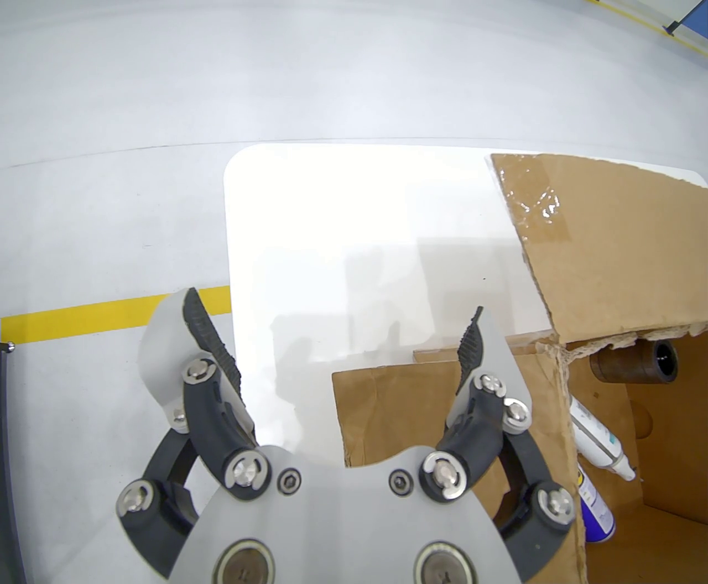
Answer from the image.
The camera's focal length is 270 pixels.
please estimate depth for the surface at 517,289
Measure in centimeters. -> 31.9
Can you tell me which is farther away, the surface at 496,43 or the surface at 409,289? -> surface at 496,43
how far is the surface at 132,262 from the surface at 496,43 in real life
Measure in centimeters. -> 223.8
Can you tell how far the surface at 75,129 is from the camera, in centimeters? -> 91.9
What's the depth to the surface at 132,262, in centimeters? -> 85.5
Depth order question: does the surface at 183,136 come after the surface at 504,312 going away from the camera? Write 1 for yes and 0 for no. -> 1
Estimate, in the real 3D scene, the distance from the surface at 409,289 to the surface at 183,136. Measure in centimeters. -> 115.0
